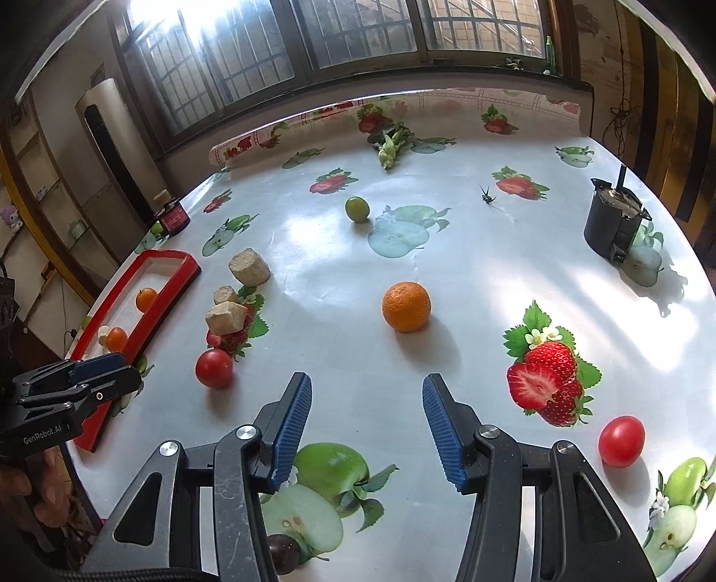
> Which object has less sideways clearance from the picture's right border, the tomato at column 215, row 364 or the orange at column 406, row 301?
The orange
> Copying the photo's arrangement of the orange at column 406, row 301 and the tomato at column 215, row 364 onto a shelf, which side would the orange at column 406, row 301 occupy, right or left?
Right
